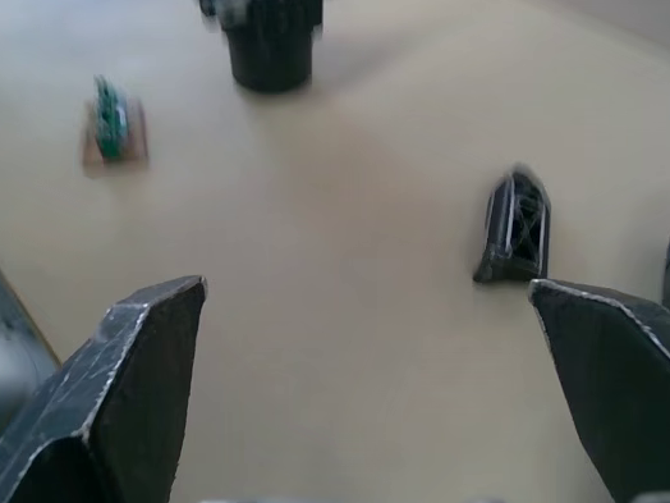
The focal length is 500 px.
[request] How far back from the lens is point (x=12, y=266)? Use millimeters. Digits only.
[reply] 224
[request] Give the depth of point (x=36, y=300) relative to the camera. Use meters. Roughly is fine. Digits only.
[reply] 0.22
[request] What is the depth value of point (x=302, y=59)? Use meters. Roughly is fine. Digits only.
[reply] 0.29
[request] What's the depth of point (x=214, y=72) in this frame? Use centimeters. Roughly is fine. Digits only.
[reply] 31
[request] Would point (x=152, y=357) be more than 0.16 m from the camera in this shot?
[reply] No
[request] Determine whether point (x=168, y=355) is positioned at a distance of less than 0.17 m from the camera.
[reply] Yes
